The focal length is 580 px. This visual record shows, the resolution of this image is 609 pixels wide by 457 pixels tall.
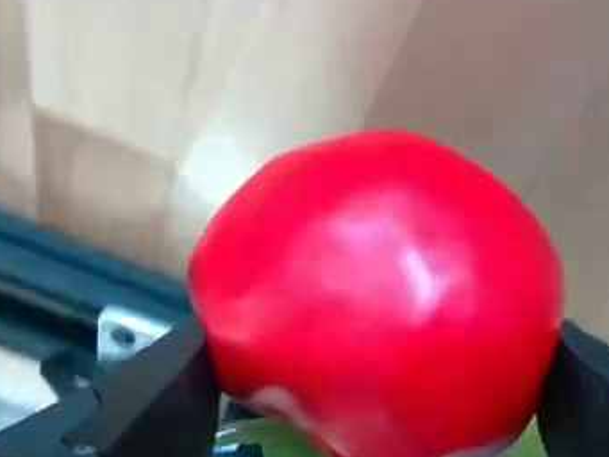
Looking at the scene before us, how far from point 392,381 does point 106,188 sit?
15.3 centimetres

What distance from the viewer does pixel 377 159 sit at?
9.2 cm

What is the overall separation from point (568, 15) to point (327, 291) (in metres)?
0.09

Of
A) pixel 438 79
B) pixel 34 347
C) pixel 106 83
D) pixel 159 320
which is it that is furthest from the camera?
pixel 34 347

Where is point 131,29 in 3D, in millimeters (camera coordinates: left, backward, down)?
(46, -158, -53)

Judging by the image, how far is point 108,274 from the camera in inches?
9.00

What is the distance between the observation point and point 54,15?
161 millimetres

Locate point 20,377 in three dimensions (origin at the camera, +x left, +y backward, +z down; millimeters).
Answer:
(164, -336, 86)

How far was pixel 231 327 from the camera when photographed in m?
0.09

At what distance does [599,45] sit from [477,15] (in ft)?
0.09

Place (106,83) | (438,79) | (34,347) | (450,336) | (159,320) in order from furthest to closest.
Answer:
(34,347) > (159,320) > (106,83) > (438,79) > (450,336)

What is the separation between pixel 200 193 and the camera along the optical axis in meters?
0.20

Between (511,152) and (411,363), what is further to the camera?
(511,152)

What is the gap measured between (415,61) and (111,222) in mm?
131

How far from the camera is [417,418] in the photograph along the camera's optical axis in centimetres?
8.3

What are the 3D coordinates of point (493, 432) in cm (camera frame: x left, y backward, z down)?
(-2.9, -8.6, 3.1)

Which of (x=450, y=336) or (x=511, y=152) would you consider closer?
(x=450, y=336)

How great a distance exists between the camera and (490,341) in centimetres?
8.2

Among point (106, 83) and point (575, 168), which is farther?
point (106, 83)

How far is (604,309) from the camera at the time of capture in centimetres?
18.8

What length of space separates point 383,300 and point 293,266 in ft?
0.05

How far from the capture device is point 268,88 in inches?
6.32

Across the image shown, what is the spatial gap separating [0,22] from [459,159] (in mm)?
141
